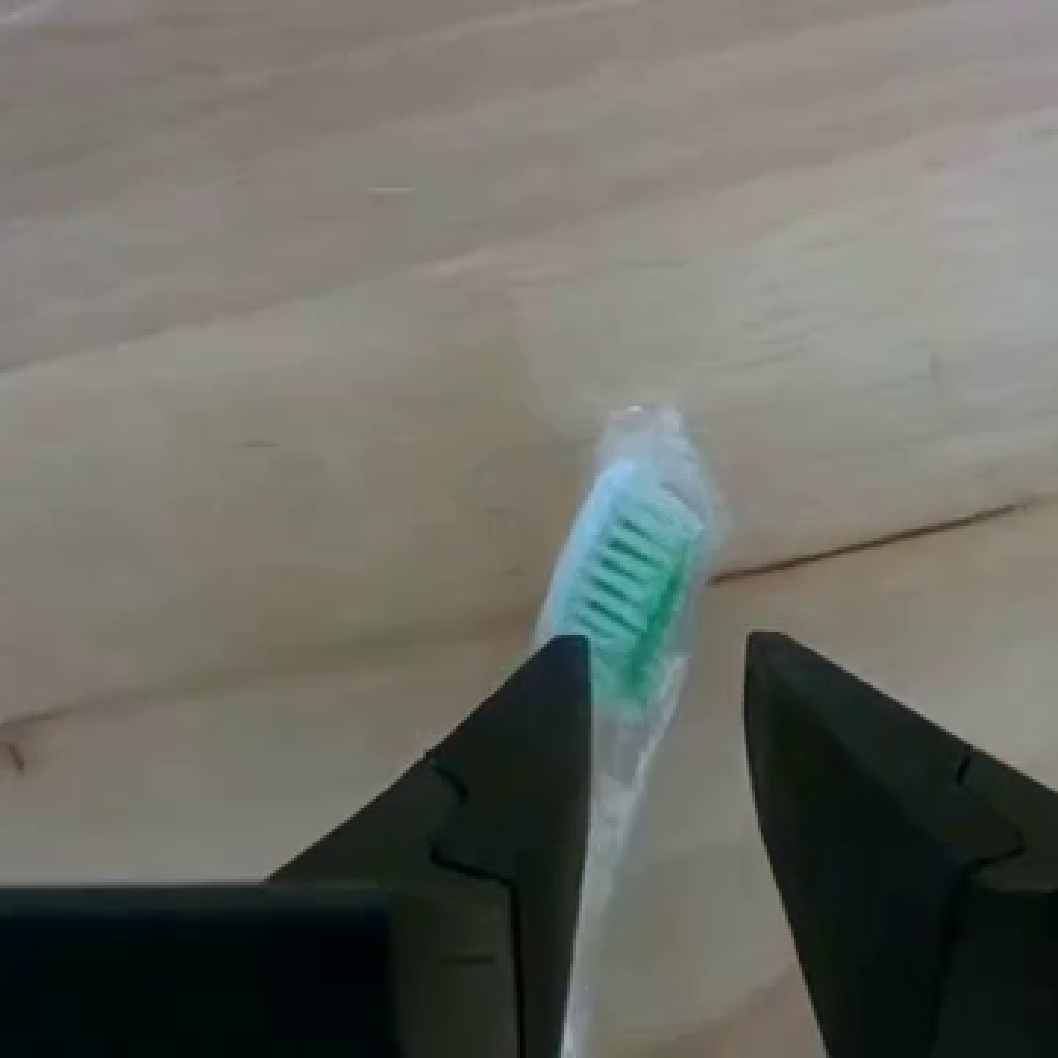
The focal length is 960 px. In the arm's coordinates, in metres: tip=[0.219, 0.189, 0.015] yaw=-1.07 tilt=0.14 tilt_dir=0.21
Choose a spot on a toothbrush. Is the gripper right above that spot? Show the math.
Toothbrush: pixel (648, 527)
Going straight down, the gripper lands at: (668, 629)
Offset right in the picture ≈ -0.003 m
Offset up in the picture ≈ 0.013 m
Picture right, in the arm's axes = (cos(yaw), sin(yaw)) = (cos(-1.07), sin(-1.07)) = (0.480, -0.877)
Picture up, in the arm's axes = (-sin(yaw), cos(yaw)) = (0.877, 0.480)
Move = offset right × picture right + offset up × picture up = -0.003 × (0.480, -0.877) + 0.013 × (0.877, 0.480) = (0.010, 0.009) m
Goal = tip + move = (0.219, 0.189) + (0.010, 0.009) = (0.229, 0.198) m
Distance to move = √(0.010² + 0.009²) = 0.013 m
Lined up (within 0.02 m)? 0.013 < 0.02, so yes
